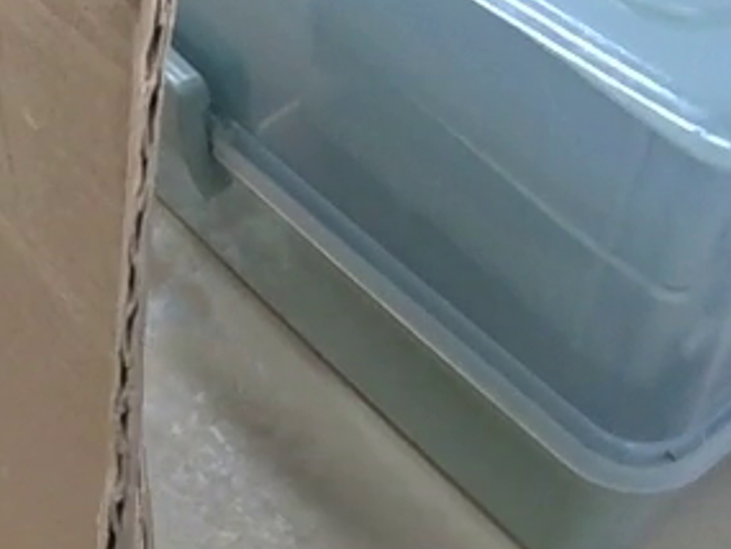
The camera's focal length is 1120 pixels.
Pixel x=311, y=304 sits forty centimetres from the camera.
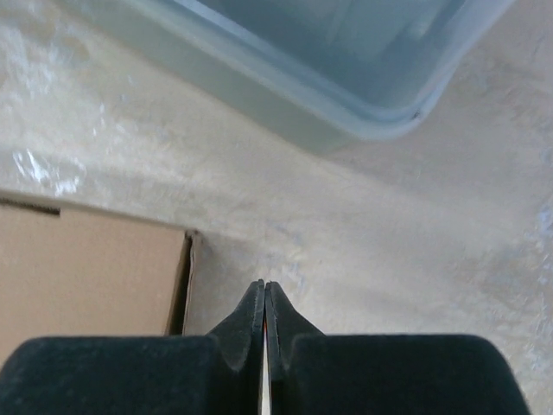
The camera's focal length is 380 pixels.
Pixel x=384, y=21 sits thirteen centimetres from the camera.
